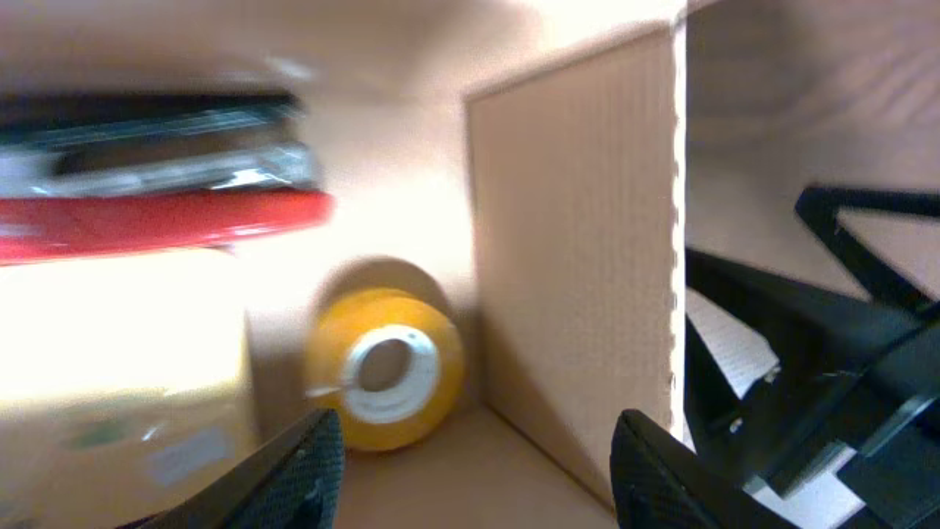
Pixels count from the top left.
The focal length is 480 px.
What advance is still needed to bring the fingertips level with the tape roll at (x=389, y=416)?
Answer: Roughly 65 mm.
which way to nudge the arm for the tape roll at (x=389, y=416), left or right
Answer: Left.
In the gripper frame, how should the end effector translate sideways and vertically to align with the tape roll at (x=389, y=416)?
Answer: Left by 31 mm; down by 57 mm.
